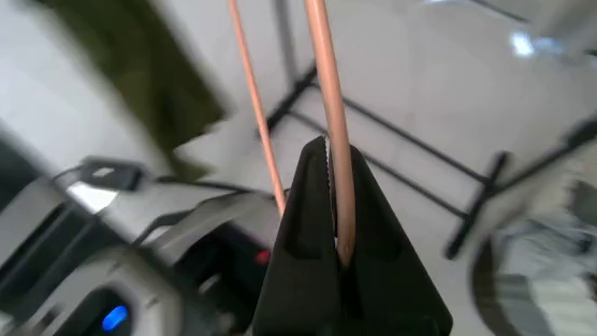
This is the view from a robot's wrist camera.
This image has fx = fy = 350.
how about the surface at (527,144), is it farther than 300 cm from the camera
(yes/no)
No.
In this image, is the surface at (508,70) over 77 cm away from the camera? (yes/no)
Yes.
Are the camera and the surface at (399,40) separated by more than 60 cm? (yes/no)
Yes.
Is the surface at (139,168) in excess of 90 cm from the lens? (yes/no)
Yes.
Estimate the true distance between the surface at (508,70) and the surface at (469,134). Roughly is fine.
32 cm.
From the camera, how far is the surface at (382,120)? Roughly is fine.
123 cm.
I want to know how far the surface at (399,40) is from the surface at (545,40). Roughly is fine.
52 cm.
